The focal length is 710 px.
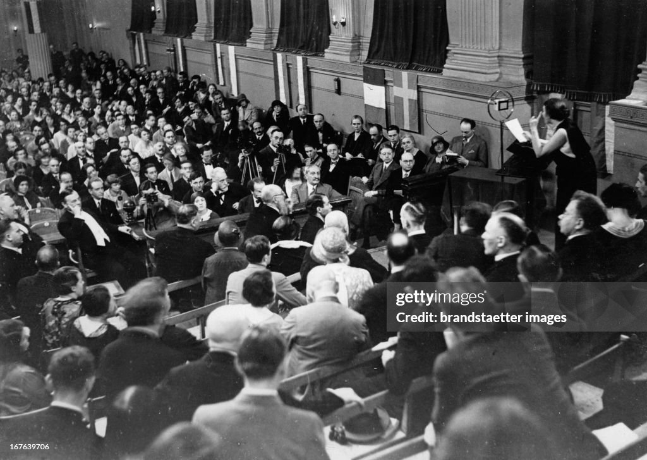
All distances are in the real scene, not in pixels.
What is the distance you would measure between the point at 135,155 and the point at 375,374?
501 centimetres

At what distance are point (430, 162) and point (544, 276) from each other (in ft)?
11.4

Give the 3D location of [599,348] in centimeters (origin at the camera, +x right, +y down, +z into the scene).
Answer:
(160, 69, 411)

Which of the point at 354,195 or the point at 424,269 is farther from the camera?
the point at 354,195

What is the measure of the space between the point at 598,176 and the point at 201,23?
10.4m

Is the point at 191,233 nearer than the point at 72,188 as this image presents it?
Yes

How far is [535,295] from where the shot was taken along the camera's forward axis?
421cm

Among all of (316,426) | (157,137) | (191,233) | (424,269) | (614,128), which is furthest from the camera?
(157,137)

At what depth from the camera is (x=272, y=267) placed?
5406 millimetres

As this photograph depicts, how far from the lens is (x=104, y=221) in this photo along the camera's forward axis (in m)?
6.36

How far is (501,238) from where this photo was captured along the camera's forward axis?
424cm

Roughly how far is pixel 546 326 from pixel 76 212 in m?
3.92

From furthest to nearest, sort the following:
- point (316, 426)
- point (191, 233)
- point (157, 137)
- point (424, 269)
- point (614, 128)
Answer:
1. point (157, 137)
2. point (614, 128)
3. point (191, 233)
4. point (424, 269)
5. point (316, 426)

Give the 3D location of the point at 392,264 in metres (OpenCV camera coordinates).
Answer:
(0.41, 0.20, 4.21)

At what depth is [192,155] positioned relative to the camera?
339 inches

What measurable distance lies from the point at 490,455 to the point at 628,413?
828mm

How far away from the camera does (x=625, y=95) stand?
6.58 m

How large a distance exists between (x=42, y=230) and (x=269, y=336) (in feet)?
12.5

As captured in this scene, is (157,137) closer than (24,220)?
No

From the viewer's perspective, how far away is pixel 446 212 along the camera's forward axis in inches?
255

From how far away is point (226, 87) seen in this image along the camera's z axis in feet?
48.6

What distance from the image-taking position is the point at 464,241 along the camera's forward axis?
4504mm

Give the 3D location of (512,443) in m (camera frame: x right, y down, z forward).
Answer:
(1.00, 1.13, 3.74)
